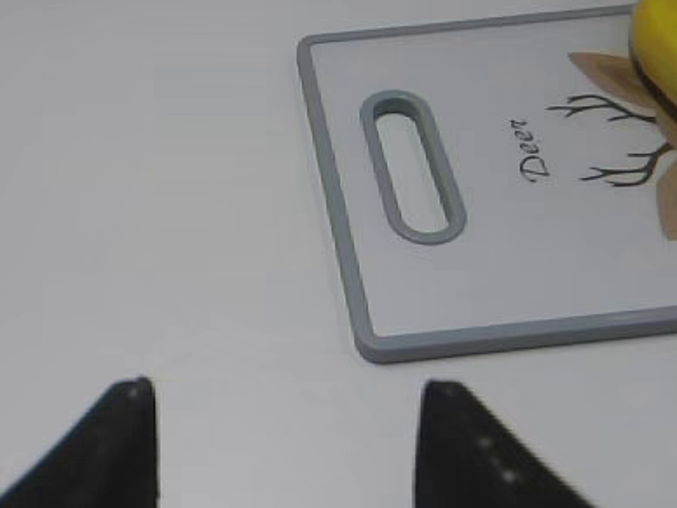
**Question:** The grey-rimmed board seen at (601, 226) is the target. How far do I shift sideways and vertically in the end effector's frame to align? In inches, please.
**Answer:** It's 6 in right and 3 in down in the gripper's frame.

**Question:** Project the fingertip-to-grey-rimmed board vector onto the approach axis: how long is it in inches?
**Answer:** It's 12 in.

